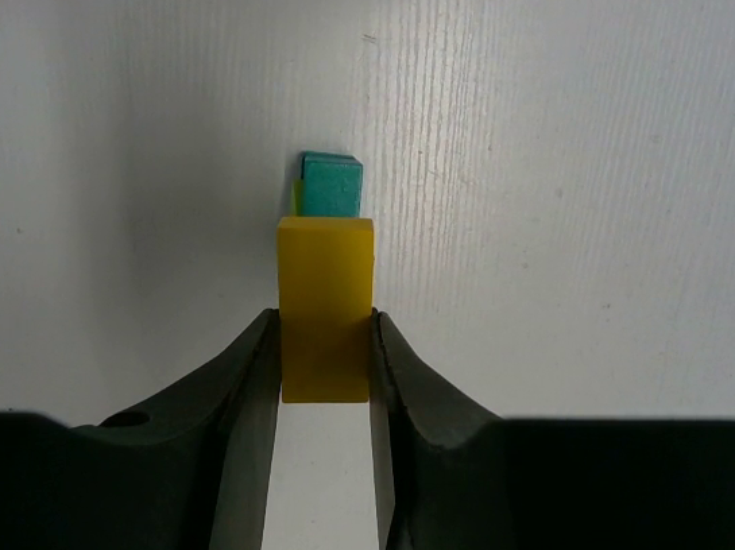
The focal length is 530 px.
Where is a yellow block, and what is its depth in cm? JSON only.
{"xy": [324, 251], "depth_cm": 13.8}
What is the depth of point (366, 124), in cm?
25.2
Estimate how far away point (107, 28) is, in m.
0.233
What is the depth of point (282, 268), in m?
0.139
